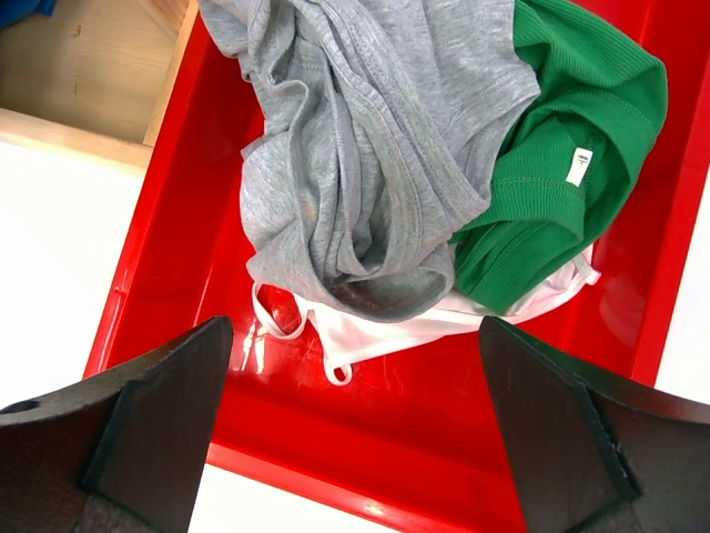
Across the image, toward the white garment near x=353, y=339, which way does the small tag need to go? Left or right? Left.
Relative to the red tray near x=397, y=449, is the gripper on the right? No.
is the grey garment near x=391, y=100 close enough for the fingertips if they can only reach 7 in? Yes.
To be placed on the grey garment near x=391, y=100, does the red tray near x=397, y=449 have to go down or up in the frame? Up.
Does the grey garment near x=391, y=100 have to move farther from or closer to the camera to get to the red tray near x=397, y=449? Farther.
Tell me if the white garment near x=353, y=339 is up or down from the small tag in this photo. Down.
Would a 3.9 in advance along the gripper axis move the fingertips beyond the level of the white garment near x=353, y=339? Yes.
